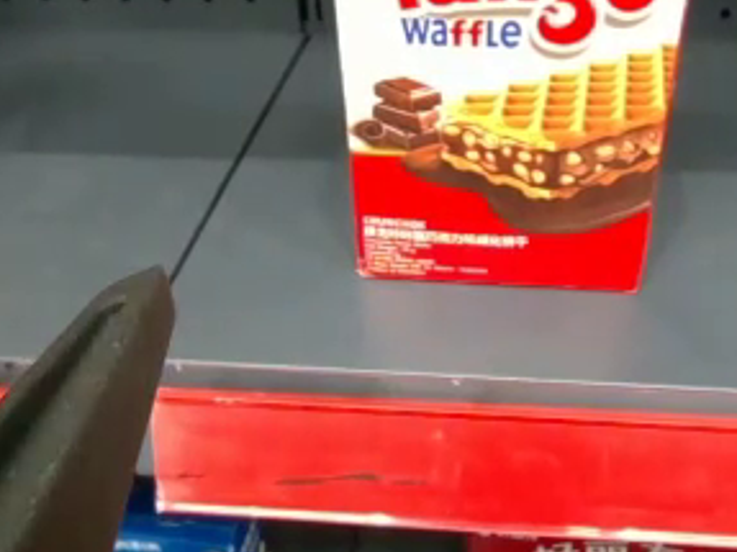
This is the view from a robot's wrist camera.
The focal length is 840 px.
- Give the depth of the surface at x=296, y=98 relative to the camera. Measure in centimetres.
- Maybe 44.2 centimetres.
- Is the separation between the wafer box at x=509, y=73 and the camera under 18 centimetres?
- no
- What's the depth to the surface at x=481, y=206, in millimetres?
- That's 297 millimetres.
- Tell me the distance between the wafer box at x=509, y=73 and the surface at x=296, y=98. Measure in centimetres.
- Close to 19.3 centimetres.
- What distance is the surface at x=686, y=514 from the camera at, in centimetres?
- That's 25.3 centimetres.
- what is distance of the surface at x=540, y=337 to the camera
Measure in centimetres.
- Estimated at 27.9 centimetres.
